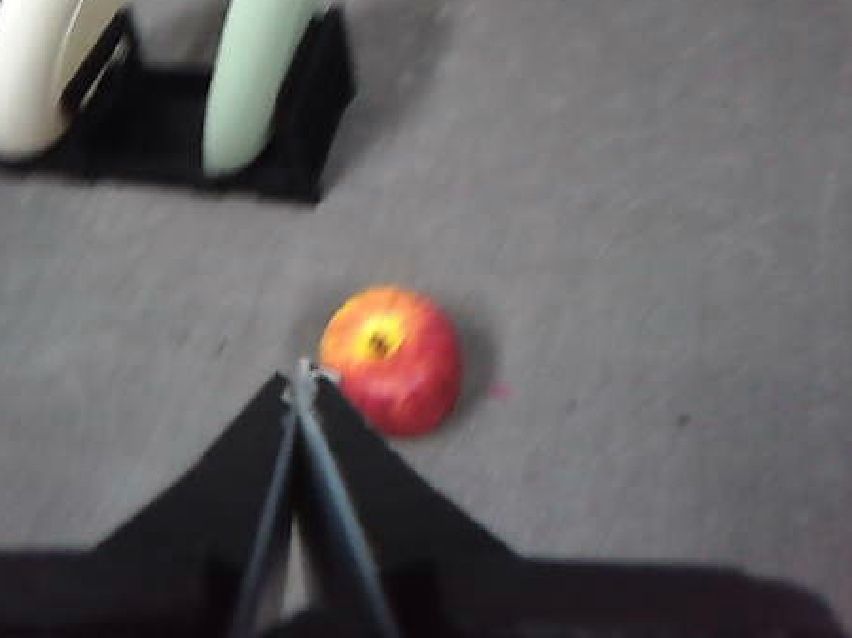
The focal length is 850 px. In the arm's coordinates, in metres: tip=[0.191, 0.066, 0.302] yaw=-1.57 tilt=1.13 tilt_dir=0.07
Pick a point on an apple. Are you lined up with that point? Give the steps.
Apple: at (394, 356)
Spot straight below the gripper: below the image
Error right in the image: about 0.010 m
Error up in the image: about 0.159 m
Image right, in the arm's axes = (cos(yaw), sin(yaw)) = (cos(-1.57), sin(-1.57)) = (0.001, -1.000)
Image up, in the arm's axes = (-sin(yaw), cos(yaw)) = (1.000, 0.001)
Move = error right * image right + error up * image up = 0.010 * (0.001, -1.000) + 0.159 * (1.000, 0.001) = (0.159, -0.010) m
Target = tip + move = (0.191, 0.066) + (0.159, -0.010) = (0.350, 0.056) m
Distance to move = sqrt(0.159^2 + (-0.010)^2) = 0.159 m
Lined up (within 0.02 m)? 0.159 >= 0.02, so no
